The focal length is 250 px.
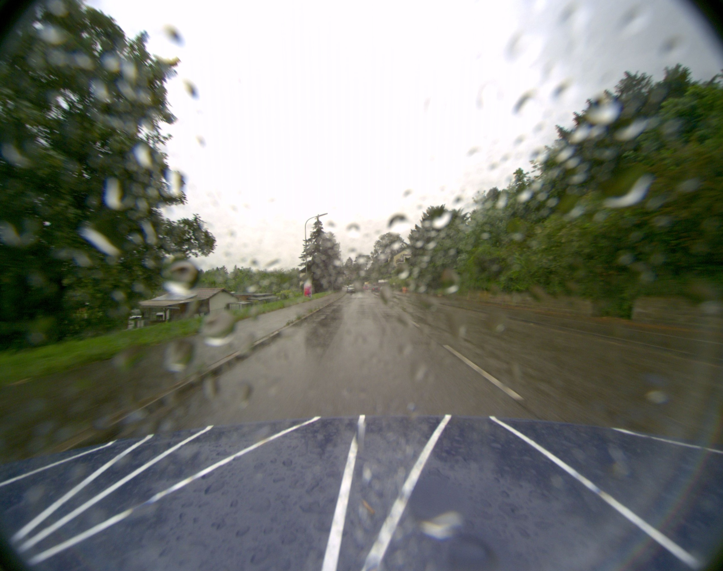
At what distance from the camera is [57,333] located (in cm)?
908

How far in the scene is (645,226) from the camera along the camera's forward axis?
749 cm

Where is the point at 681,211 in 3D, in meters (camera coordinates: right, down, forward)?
(8.21, -1.98, 6.54)

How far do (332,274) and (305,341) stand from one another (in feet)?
138

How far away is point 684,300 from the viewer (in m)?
7.38

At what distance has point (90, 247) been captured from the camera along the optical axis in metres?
7.42

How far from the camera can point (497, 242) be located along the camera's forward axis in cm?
2141

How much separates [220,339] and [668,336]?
507 inches

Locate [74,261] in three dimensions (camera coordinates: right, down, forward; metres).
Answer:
(-7.26, -0.67, 6.40)

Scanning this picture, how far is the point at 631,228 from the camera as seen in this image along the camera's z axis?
25.4 feet

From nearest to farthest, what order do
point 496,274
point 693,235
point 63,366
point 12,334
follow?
point 63,366, point 693,235, point 12,334, point 496,274

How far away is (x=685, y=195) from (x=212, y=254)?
17.2m

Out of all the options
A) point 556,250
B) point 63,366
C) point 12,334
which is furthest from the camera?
point 556,250

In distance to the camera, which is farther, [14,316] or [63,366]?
[14,316]

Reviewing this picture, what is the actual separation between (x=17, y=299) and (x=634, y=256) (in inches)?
787

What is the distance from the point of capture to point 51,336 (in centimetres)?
844

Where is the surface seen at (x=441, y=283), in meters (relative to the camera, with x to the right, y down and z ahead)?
(10.68, -0.59, 34.36)

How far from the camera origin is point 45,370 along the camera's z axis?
441 centimetres

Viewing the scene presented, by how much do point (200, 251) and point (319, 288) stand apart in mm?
37236

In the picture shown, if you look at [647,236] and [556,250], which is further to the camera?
[556,250]

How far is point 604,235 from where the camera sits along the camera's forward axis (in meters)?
9.12

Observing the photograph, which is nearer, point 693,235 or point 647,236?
point 693,235

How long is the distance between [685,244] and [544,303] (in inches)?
259
